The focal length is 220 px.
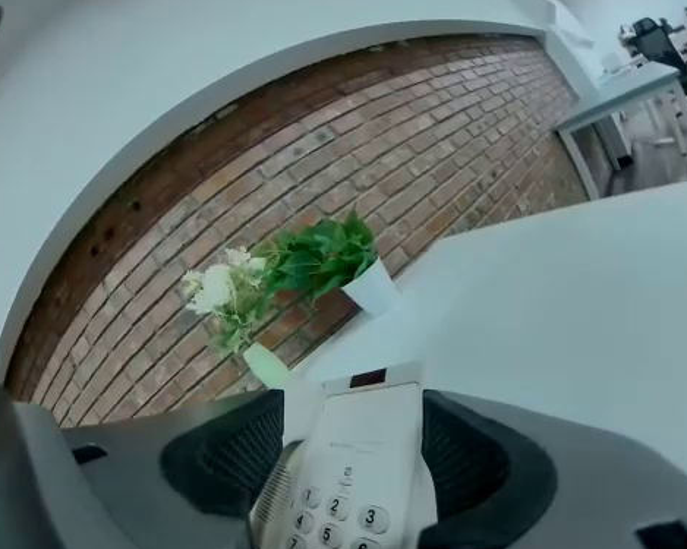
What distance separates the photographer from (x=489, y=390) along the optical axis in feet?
0.495

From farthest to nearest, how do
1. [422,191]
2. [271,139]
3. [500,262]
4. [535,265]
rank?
[422,191], [271,139], [500,262], [535,265]

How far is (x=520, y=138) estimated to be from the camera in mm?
763

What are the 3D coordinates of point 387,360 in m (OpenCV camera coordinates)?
(0.062, 0.124, 0.299)

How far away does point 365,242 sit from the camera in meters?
0.436

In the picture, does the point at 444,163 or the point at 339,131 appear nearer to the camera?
the point at 339,131

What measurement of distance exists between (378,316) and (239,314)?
0.277 metres

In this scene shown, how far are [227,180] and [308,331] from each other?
45.7cm

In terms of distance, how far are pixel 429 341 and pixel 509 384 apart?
130mm

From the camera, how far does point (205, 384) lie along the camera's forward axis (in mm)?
505

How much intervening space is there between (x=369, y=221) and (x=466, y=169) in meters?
0.434

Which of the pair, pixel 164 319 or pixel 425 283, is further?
pixel 164 319

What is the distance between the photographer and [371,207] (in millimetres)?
608

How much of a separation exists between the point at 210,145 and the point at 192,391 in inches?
26.82

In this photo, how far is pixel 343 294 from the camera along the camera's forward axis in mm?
581

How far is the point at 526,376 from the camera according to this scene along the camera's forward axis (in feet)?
0.441

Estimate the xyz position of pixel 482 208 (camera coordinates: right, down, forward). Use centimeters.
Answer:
(48.9, -23.8, 68.8)

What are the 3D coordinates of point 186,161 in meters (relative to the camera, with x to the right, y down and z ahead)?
(-0.438, -0.317, 0.513)

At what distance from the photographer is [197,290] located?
1.303 ft

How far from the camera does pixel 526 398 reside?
12.0 centimetres

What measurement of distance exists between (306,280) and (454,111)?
33.28 inches

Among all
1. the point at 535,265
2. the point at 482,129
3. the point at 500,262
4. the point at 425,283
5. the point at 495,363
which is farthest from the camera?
the point at 482,129

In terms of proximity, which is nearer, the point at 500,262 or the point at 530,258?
the point at 530,258
